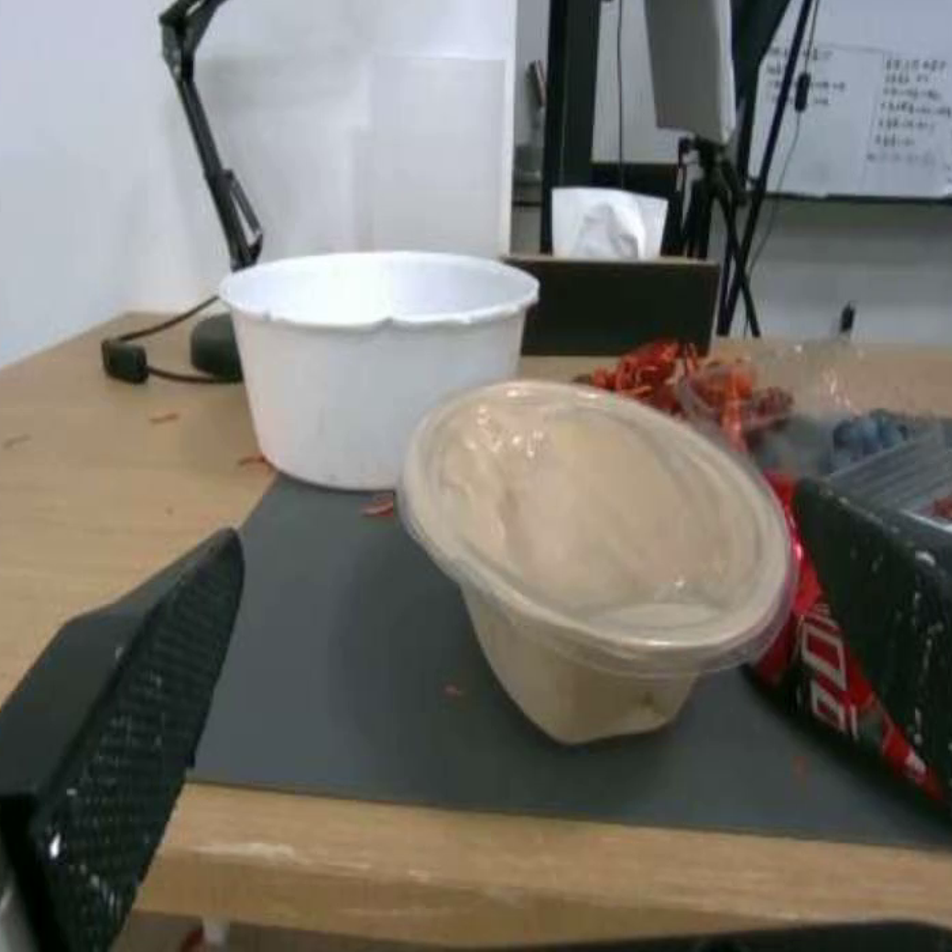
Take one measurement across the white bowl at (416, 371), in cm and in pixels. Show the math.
Actual size: about 17.7 cm
Edges: (244, 371), (514, 371)
Apparent size = 514 - 244 = 270 px
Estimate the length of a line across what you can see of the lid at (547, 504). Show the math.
Actual size: about 15.8 cm
Edges: (409, 447), (788, 605)
Apparent size = sqrt((788 - 409)^2 + (605 - 447)^2) = 411 px
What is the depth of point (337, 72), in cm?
75.8
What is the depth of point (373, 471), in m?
0.420
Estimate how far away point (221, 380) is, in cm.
62.4
